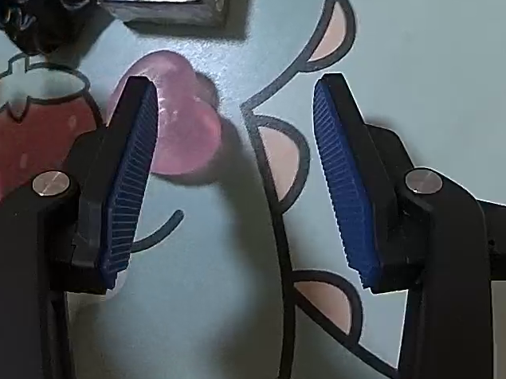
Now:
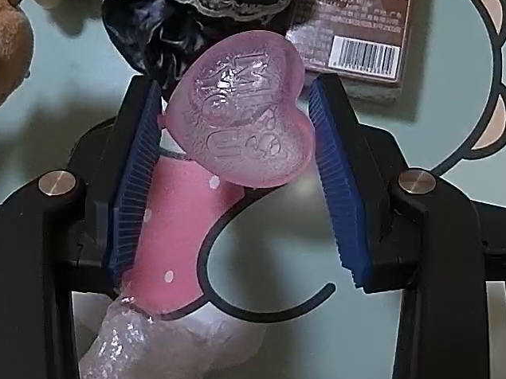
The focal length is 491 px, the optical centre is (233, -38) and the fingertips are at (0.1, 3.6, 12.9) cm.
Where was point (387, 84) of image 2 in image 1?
[194, 2]
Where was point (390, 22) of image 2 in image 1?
out of view
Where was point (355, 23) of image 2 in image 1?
out of view
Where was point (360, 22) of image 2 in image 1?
out of view
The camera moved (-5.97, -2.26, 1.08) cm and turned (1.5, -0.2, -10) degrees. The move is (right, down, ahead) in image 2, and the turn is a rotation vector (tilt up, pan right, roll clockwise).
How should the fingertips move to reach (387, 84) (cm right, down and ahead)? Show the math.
In image 1: (194, 2)
Lens distortion: large, but it mostly cancels out here
Without the rotation = (194, 2) rotated by (-1.5, 0.2, 10) degrees = (188, 8)
Disparity in x = 188 − 387 = -199 px
Pixels from centre = 188 − 233 = -45 px
Depth = (focal length × move right − pixels from centre × move ahead) ÷ disparity = (491 × (-5.97) − (-45) × 1.08) ÷ (-199) = (-2931.27 − (-48.6)) ÷ (-199) = -2882.67 ÷ (-199) = 14.5 cm
Right of the camera ≈ 4.8 cm
Down from the camera ≈ 3.8 cm
Offset = (right, down, depth) − fingertips = (4.8, 3.8, 14.5) − (0.1, 3.6, 12.9) = (4.7, 0.2, 1.6) cm
If I closed now, would that point be between the fingertips? maybe
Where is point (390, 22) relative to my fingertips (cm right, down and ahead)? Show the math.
In image 1: out of view, so can't triangulate
Depth ≈ 14.7 cm
Right of the camera ≈ 4.9 cm
Down from the camera ≈ 1.9 cm
Offset = (right, down, depth) − fingertips = (4.9, 1.9, 14.7) − (0.1, 3.6, 12.9) = (4.8, -1.7, 1.8) cm
If I closed now, would that point be between the fingertips? no
